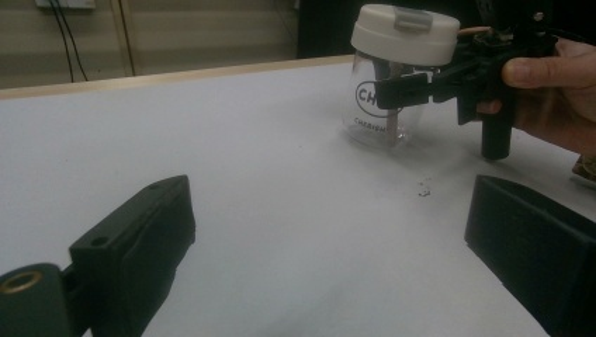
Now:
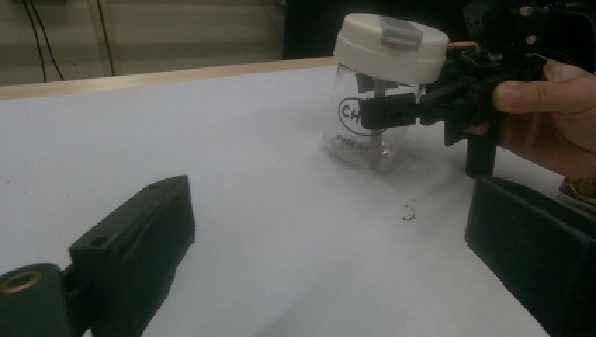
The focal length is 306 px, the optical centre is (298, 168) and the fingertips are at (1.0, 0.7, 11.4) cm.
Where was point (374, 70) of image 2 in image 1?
[389, 53]
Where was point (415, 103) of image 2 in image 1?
[427, 82]
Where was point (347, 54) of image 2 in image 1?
[364, 40]
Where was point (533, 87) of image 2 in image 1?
[542, 62]
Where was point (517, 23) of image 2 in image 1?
[526, 1]
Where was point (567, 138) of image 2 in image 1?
[581, 115]
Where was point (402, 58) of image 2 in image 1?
[414, 40]
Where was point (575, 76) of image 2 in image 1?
[587, 52]
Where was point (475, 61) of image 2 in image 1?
[487, 42]
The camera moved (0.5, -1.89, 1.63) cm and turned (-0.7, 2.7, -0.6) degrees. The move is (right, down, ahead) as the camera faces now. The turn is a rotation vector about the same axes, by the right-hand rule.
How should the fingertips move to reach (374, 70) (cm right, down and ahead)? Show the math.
Match in image 1: (389, 53)
Lens distortion: small
Without the rotation = (389, 53) rotated by (0.7, -2.7, 0.6) degrees = (375, 51)
Parallax in y = 51 - 70 = -19 px
Pixels from centre = 51 - 168 = -117 px
Depth = (focal length * move down - pixels from centre * move ahead) / parallax = (306 * (-1.89) - (-117) * 1.63) / (-19) = (-578.34 - (-190.71)) / (-19) = -387.63 / (-19) = 20.4 cm
Right of the camera = (x - centre x) * depth / focal length = (374 - 298) * 20.4 / 306 = 5.1 cm
Down from the camera = (y - centre y) * depth / focal length = (70 - 168) * 20.4 / 306 = -6.5 cm
Offset = (right, down, depth) - fingertips = (5.1, -6.5, 20.4) - (1.0, 0.7, 11.4) = (4.1, -7.2, 9.0) cm
Would the fingertips close on that exact spot? no
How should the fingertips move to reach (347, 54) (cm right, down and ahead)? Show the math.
Match in image 1: (364, 40)
Lens distortion: small
Without the rotation = (364, 40) rotated by (0.7, -2.7, 0.6) degrees = (351, 37)
Parallax in y = 37 - 54 = -17 px
Pixels from centre = 37 - 168 = -131 px
Depth = (focal length * move down - pixels from centre * move ahead) / parallax = (306 * (-1.89) - (-131) * 1.63) / (-17) = (-578.34 - (-213.53)) / (-17) = -364.81 / (-17) = 21.5 cm
Right of the camera = (x - centre x) * depth / focal length = (347 - 298) * 21.5 / 306 = 3.4 cm
Down from the camera = (y - centre y) * depth / focal length = (54 - 168) * 21.5 / 306 = -8.0 cm
Offset = (right, down, depth) - fingertips = (3.4, -8.0, 21.5) - (1.0, 0.7, 11.4) = (2.4, -8.7, 10.1) cm
Would the fingertips close on that exact spot? no
